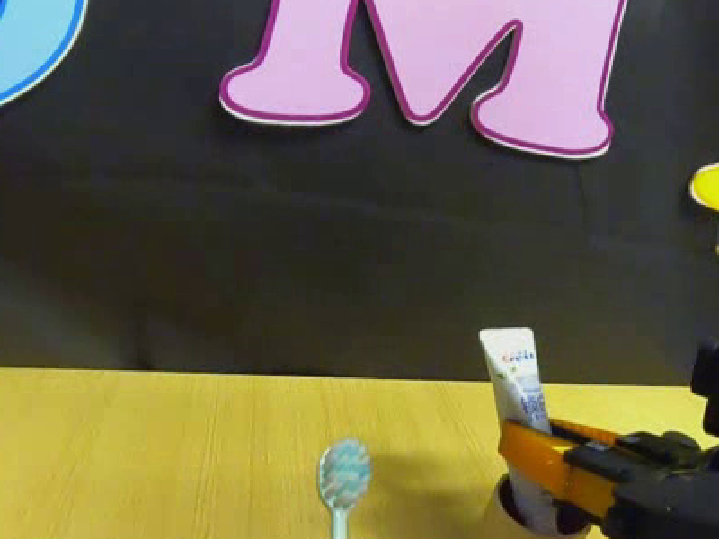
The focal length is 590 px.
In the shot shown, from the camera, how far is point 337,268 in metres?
0.569

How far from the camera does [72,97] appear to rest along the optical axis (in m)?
0.424

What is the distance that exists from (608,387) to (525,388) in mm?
443

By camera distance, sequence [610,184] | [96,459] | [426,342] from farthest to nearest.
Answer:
1. [426,342]
2. [610,184]
3. [96,459]

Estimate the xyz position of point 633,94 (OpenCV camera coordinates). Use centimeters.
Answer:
(26.5, -21.1, 50.6)

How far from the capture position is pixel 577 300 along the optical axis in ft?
2.072

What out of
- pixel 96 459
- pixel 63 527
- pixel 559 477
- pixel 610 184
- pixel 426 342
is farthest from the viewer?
pixel 426 342

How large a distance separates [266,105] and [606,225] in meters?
0.370

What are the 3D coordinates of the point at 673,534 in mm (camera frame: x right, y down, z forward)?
(136, 119, 193)

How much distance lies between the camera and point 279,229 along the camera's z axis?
0.534m

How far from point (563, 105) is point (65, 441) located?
596mm

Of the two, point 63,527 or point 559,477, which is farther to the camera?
point 63,527

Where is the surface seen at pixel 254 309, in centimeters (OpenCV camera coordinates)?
(-10.7, 4.5, 58.1)

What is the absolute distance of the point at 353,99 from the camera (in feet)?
1.561

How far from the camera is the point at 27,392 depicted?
0.547m

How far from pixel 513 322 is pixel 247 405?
316mm

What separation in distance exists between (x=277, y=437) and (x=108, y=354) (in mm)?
216

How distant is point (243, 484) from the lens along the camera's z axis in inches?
18.31

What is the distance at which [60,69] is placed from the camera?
405 mm

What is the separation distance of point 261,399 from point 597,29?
0.553 m

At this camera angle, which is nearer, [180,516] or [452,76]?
[180,516]

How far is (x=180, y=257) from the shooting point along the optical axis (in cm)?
53.2
